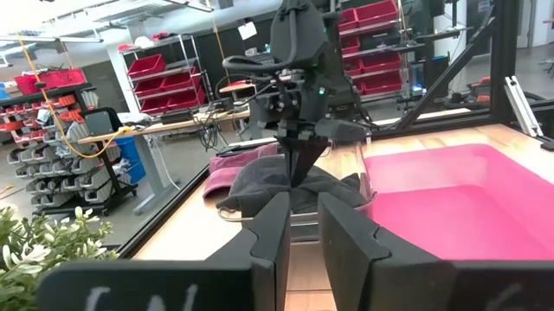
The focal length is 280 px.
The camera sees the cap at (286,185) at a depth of 0.42 m.
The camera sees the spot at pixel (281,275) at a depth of 0.07 m.
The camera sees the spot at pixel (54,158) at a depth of 2.82 m.
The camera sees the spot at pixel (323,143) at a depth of 0.39 m.
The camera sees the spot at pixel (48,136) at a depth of 2.68 m.
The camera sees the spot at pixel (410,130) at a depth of 0.71 m.
